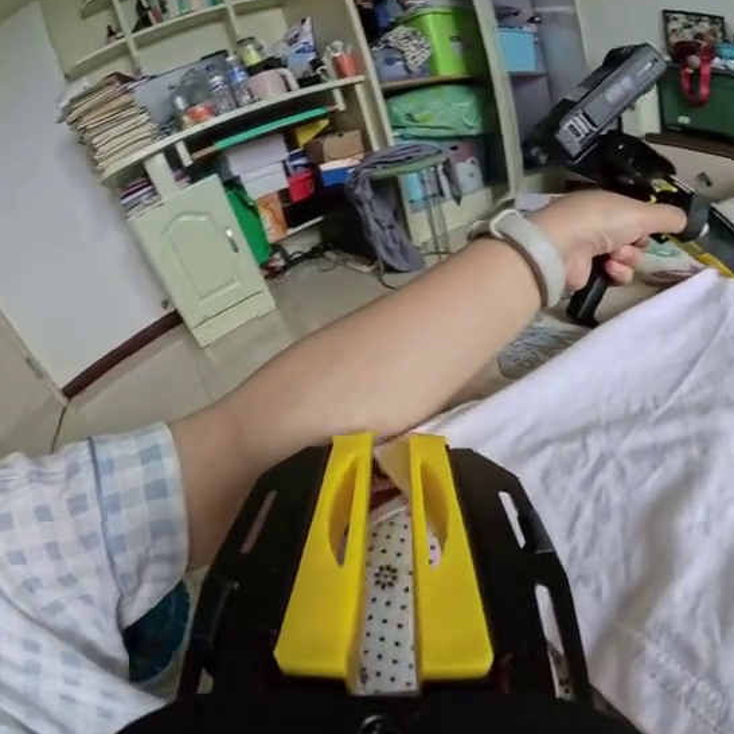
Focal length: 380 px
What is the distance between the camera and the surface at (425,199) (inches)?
90.9 inches
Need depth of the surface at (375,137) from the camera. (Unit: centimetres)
212.8 centimetres
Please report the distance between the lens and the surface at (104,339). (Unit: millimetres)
2396 millimetres
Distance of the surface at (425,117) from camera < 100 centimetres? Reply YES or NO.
NO
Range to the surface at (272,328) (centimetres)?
206.0 centimetres
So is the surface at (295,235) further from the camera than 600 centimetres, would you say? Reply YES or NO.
NO
